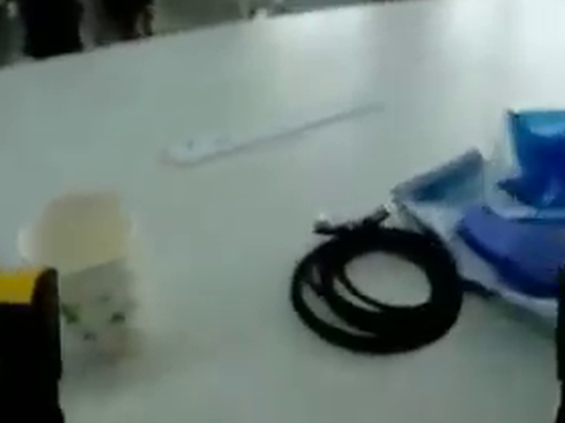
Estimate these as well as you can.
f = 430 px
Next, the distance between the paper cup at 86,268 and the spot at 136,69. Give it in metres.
My estimate is 0.600 metres.

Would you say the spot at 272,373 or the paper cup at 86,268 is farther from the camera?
The spot at 272,373 is more distant.

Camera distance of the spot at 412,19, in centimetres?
It's about 101.5 centimetres away.

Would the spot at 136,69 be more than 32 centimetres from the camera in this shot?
yep

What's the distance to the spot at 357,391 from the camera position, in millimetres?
Somewhere near 223 millimetres.

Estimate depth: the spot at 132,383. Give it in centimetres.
Estimated at 22.8 centimetres.

